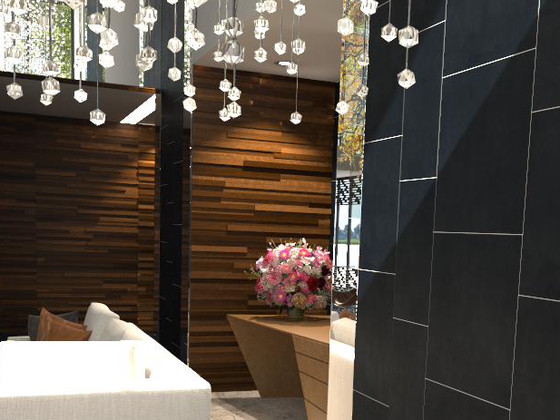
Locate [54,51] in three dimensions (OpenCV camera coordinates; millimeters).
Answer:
(-2078, -1437, 7886)

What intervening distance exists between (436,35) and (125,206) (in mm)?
8401

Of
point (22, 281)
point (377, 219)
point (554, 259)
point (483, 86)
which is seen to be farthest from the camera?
point (22, 281)

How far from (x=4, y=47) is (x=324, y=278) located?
373cm

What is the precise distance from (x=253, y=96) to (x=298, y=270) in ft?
5.69

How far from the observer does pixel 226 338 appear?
6.92m

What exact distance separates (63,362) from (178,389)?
0.57 m

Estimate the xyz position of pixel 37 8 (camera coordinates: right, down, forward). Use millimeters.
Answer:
(-2201, -1800, 7844)

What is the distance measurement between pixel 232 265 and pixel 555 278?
193 inches

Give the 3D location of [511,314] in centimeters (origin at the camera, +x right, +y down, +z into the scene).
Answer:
(73, 33, 242)

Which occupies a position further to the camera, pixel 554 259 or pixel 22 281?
pixel 22 281

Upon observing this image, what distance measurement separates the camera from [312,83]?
722cm

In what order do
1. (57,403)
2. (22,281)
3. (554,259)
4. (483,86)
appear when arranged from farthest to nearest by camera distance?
(22,281) → (57,403) → (483,86) → (554,259)

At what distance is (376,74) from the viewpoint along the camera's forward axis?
3474 millimetres

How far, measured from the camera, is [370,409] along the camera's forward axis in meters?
3.34

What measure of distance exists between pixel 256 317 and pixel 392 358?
11.1ft

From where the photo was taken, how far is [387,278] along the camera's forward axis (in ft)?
10.7

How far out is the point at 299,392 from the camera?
6.76m

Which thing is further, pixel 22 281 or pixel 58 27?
pixel 22 281

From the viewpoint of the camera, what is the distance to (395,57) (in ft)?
10.9

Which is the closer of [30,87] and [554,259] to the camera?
[554,259]

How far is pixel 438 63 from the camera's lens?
2.97 m

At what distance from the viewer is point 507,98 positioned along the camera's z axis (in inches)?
99.6
